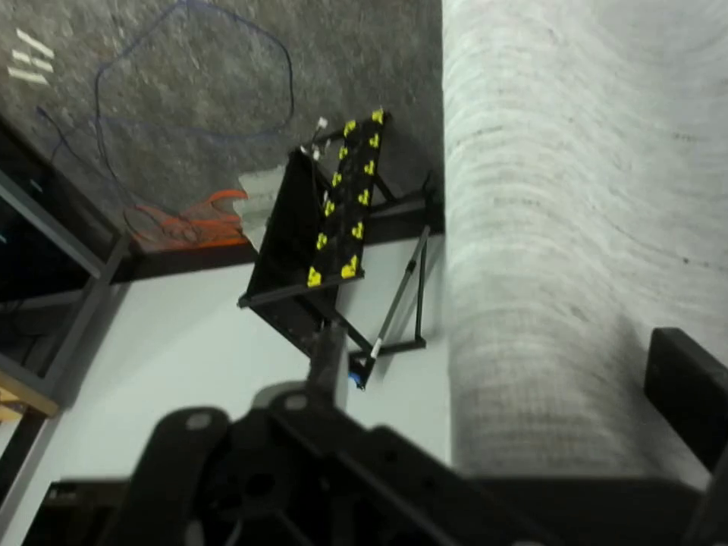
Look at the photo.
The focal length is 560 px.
### How far is the point at (236, 325) from me, looking through this camera?
[A] 6.9 metres [B] 2.1 metres [C] 3.8 metres [D] 12.7 metres
[B] 2.1 metres

### How far is the point at (209, 253) from me, looking through this camera?
[A] 5.1 metres [B] 11.1 metres [C] 2.3 metres [D] 24.1 metres
[C] 2.3 metres

### How far is the point at (638, 488) from me, looking through this camera? Use meters. Roughly is fine.
0.1 metres

### How far is the point at (114, 241) from me, looking through this camera?
[A] 2.4 metres [B] 1.4 metres
[A] 2.4 metres

### How far is the point at (66, 263) from me, looking through this camera?
[A] 2.3 metres [B] 1.1 metres
[A] 2.3 metres

### How far is the point at (320, 74) from me, looking through this camera?
[A] 2.5 metres [B] 1.7 metres
[B] 1.7 metres

### Checking: how far is the point at (377, 361) from my camera right now?
[A] 1.7 metres [B] 2.8 metres [C] 7.6 metres [D] 4.6 metres
[A] 1.7 metres

### What's the straight distance from the point at (236, 325) over to the point at (638, 488)?
[A] 1.2 metres [B] 3.5 metres [C] 2.0 metres [D] 6.1 metres
[C] 2.0 metres

